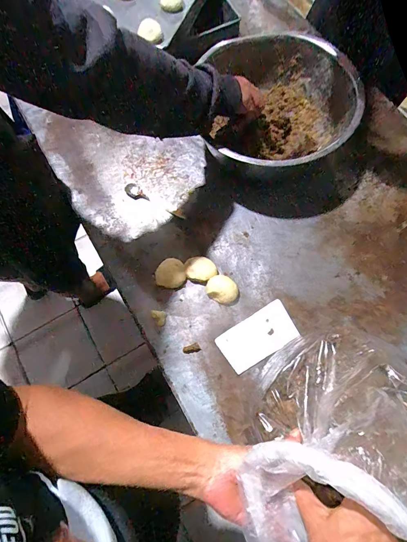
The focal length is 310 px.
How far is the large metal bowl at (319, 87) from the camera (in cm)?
68.8
